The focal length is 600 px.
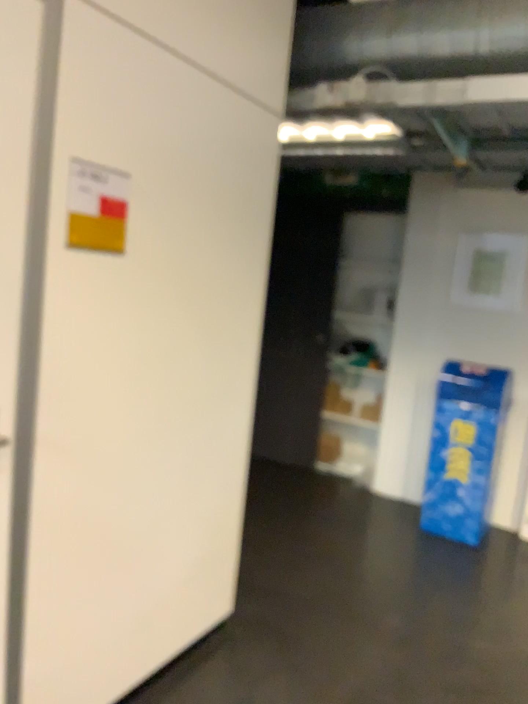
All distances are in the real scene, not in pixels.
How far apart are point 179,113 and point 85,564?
1355 millimetres

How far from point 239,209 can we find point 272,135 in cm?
36

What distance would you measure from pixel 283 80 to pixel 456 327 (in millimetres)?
2325

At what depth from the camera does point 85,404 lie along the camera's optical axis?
5.41 feet

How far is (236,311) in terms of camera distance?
226 cm

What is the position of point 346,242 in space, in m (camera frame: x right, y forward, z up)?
(0.64, 4.77, 0.85)

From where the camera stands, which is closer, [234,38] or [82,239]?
[82,239]

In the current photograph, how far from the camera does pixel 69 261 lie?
1523mm

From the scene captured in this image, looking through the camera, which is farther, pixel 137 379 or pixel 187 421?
pixel 187 421

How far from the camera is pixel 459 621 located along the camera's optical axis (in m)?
2.77

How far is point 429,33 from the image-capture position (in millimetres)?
2295

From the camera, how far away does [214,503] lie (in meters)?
2.33

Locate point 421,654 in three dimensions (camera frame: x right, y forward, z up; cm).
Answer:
(64, 250, -126)

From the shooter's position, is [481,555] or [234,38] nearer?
[234,38]

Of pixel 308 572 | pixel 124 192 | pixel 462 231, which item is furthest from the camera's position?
pixel 462 231

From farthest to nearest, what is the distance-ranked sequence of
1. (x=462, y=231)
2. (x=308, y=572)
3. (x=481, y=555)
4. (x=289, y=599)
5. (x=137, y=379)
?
(x=462, y=231), (x=481, y=555), (x=308, y=572), (x=289, y=599), (x=137, y=379)

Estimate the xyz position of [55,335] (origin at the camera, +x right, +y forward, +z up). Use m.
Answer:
(-0.53, 1.52, 0.04)

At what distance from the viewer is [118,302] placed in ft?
5.59

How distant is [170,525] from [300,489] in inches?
91.7

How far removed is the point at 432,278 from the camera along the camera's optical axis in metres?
4.16

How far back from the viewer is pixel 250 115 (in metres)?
2.15

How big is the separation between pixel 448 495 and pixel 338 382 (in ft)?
4.51

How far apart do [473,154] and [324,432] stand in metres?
2.62
